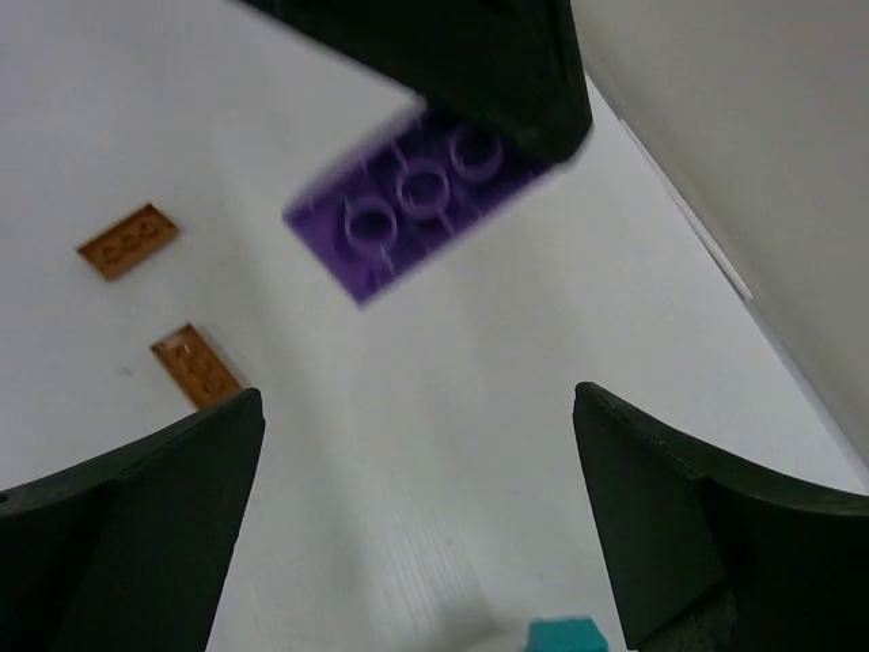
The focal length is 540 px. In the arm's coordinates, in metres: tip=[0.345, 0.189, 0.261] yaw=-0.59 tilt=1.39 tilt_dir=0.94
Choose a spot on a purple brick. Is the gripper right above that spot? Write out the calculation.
Purple brick: pixel (424, 201)
Spot straight below the gripper: (352, 532)
Gap right in the image: about -0.007 m (measured in the arm's xy plane; from this camera angle, the point appears right of the landing spot)
Gap up in the image: about 0.032 m
Image right, in the arm's axes = (cos(yaw), sin(yaw)) = (cos(-0.59), sin(-0.59)) = (0.831, -0.556)
Image up, in the arm's axes = (-sin(yaw), cos(yaw)) = (0.556, 0.831)
Move = gap right * image right + gap up * image up = -0.007 * (0.831, -0.556) + 0.032 * (0.556, 0.831) = (0.012, 0.030) m
Goal = tip + move = (0.345, 0.189) + (0.012, 0.030) = (0.357, 0.219) m
Distance to move = sqrt(0.012^2 + 0.030^2) = 0.032 m
Lined up (within 0.02 m)? 0.032 >= 0.02, so no
